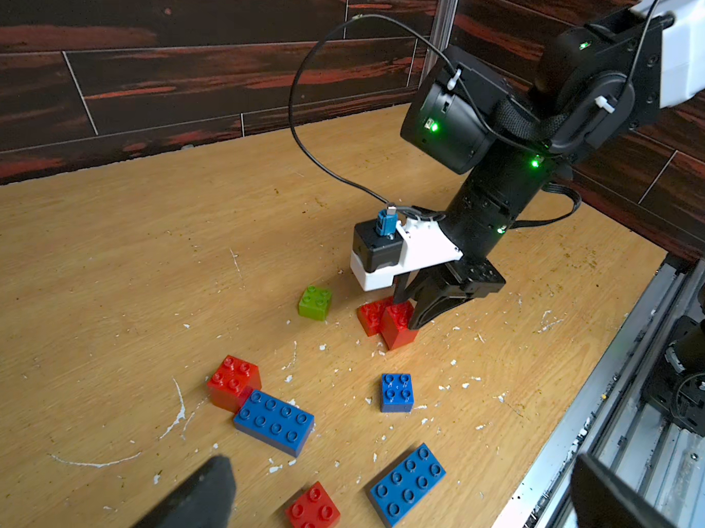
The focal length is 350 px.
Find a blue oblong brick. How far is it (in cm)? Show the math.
Pixel: (406, 483)
Endpoints: (377, 512), (436, 459)
Span in pixels = sqrt((436 - 377)^2 + (512 - 459)^2) = 79 px
Actual span ≈ 6.6 cm
Distance from the camera = focal length * actual span / span in pixels = 350 * 6.6 / 79 = 29.2 cm
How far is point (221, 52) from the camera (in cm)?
57.0
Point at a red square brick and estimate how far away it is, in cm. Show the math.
Pixel: (233, 382)
Endpoints: (215, 371), (249, 395)
Span in pixels = sqrt((249 - 215)^2 + (395 - 371)^2) = 42 px
Actual span ≈ 3.6 cm
Distance from the camera = focal length * actual span / span in pixels = 350 * 3.6 / 42 = 30.0 cm
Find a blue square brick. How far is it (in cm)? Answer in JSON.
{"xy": [396, 393], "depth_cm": 34.9}
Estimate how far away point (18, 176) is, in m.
0.48
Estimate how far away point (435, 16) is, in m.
0.85
